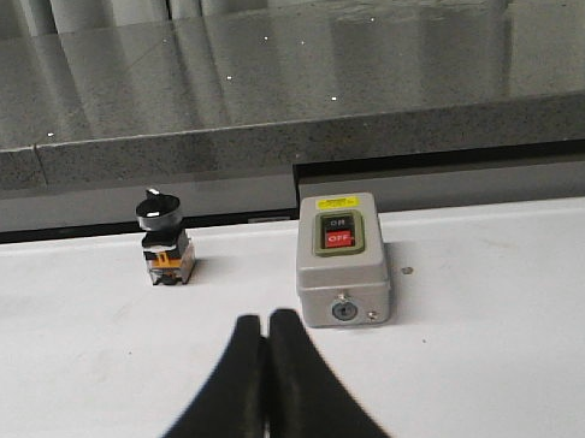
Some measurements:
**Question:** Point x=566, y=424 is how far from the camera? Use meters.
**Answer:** Around 0.315m.

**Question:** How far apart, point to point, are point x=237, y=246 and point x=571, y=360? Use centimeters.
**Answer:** Around 26.3cm.

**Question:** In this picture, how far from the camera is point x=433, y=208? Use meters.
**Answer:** Around 0.524m.

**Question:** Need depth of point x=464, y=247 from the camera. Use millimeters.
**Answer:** Around 466mm.

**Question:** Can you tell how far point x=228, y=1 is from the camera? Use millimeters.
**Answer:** Around 1033mm.

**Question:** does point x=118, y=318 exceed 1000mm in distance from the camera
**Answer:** No.

